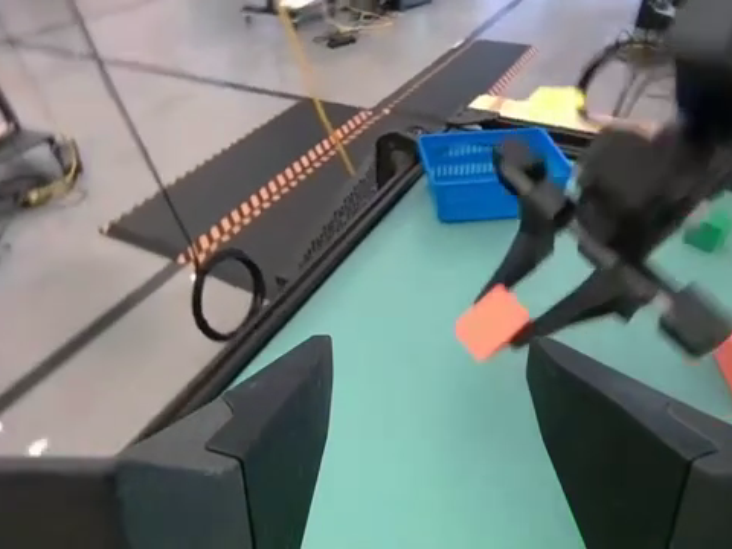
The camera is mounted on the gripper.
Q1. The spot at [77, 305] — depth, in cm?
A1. It's 177.3 centimetres away.

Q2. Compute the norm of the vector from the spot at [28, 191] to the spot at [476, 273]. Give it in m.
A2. About 2.543 metres.

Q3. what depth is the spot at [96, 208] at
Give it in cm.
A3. 224.7 centimetres from the camera.

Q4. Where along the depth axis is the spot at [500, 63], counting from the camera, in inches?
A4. 125.4 inches, roughly.

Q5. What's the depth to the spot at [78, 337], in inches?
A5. The camera is 64.7 inches from the spot at [78, 337].

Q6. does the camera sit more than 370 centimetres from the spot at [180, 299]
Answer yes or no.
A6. No

